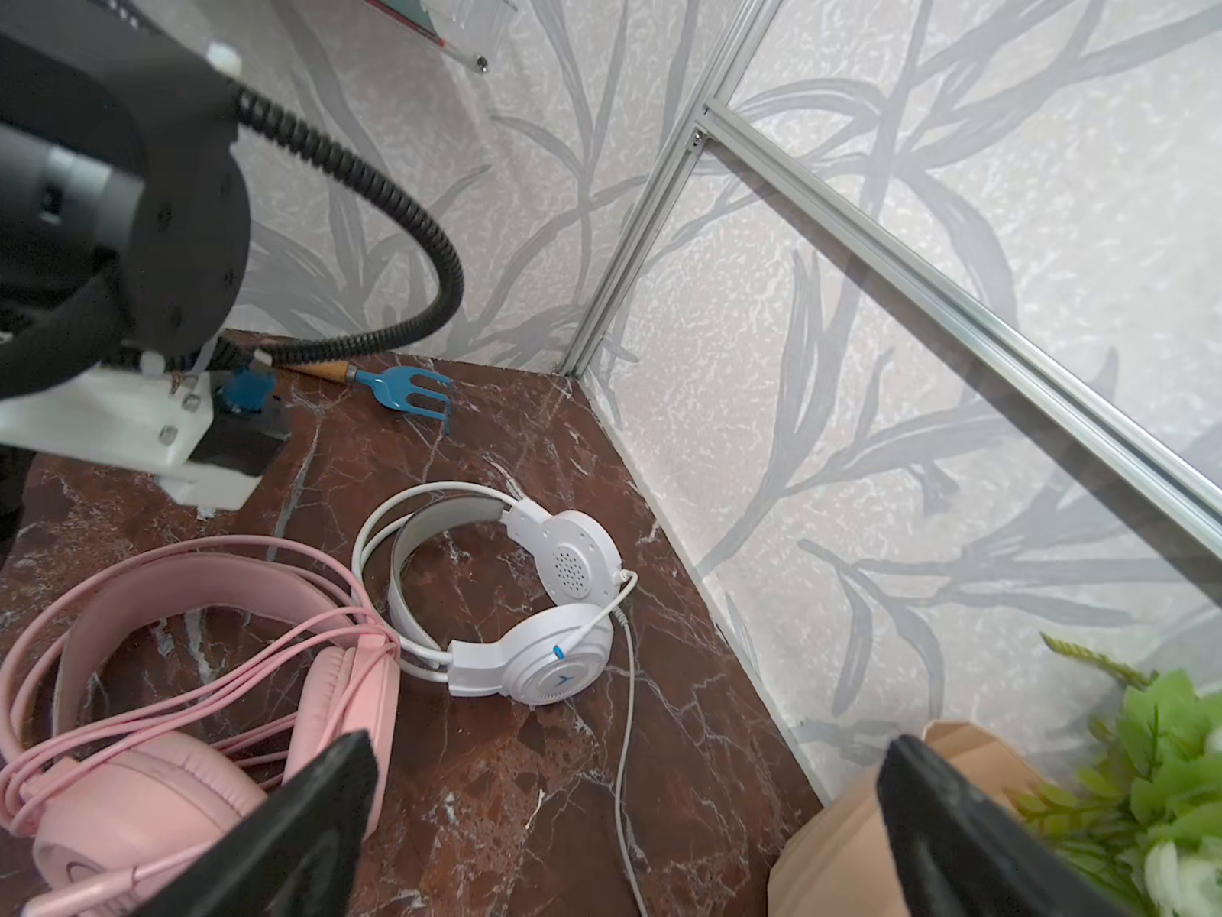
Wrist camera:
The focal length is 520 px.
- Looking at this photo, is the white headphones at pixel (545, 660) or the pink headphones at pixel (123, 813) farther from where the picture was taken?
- The white headphones.
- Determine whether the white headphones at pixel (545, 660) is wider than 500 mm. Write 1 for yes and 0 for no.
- 0
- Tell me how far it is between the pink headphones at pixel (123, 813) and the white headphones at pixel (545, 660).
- Approximately 21.9 cm.
